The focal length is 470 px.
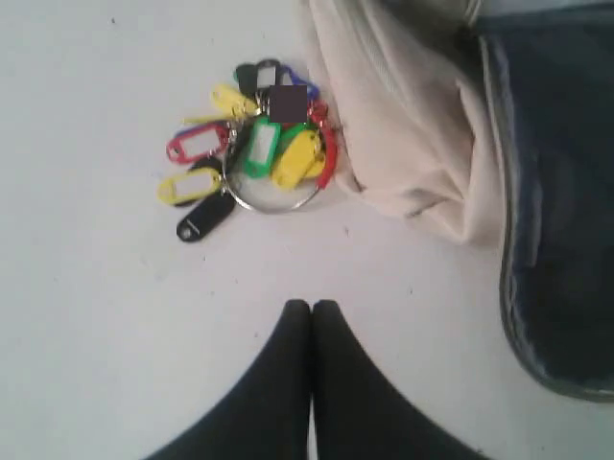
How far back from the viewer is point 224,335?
29.8 cm

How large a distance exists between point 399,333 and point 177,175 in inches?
7.38

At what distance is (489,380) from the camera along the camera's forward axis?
279 mm

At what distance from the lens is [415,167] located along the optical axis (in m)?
0.28

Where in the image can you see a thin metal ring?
(273, 203)

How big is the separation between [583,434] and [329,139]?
23.0 cm

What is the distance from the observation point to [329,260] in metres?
0.31

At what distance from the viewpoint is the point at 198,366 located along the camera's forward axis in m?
0.29

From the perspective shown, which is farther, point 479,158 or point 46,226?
point 46,226

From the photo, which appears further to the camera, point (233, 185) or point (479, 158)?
point (233, 185)

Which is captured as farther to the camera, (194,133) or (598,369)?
(194,133)

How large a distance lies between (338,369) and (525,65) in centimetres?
21.2

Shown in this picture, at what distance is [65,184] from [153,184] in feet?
0.21

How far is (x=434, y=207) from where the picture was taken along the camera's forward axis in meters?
0.29

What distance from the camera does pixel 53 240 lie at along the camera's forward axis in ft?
1.08

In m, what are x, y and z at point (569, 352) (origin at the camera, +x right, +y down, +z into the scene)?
(0.128, 0.070, 0.232)

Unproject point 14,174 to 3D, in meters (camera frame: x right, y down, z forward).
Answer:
(-0.213, -0.025, 0.350)

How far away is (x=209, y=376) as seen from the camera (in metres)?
0.29
